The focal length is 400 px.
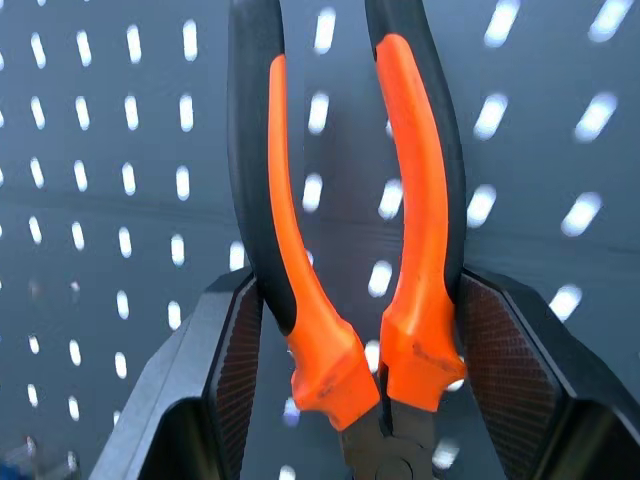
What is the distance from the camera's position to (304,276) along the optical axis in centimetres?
8.2

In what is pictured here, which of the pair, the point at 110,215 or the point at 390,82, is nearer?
the point at 390,82

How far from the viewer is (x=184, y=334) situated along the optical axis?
69 millimetres

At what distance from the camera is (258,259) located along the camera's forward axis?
8.2 centimetres

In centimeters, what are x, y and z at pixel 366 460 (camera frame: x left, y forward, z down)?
(-1.2, 9.2, 5.2)

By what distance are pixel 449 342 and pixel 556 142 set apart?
0.062 metres

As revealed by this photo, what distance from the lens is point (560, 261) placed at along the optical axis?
106mm

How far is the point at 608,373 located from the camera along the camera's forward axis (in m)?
0.060

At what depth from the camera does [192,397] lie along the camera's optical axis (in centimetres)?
5.8

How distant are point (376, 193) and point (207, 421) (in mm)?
81

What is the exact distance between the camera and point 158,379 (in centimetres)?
6.2

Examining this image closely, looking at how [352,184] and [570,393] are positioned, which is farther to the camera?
[352,184]

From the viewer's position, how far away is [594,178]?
104 mm

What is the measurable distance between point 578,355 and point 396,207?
0.064 m

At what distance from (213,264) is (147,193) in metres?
0.036

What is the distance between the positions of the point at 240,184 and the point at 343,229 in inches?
2.04

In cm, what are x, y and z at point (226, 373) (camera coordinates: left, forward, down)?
(1.5, 6.6, 2.2)

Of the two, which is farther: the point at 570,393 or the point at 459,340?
the point at 459,340

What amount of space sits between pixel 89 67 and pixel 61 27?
0.020 metres

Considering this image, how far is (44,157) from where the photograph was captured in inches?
6.05

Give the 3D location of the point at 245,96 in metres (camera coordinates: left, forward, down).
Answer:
(0.014, 0.078, -0.028)

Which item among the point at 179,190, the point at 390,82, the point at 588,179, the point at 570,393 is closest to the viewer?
the point at 570,393

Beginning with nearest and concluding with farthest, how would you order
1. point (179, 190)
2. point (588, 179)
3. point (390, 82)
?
point (390, 82) < point (588, 179) < point (179, 190)
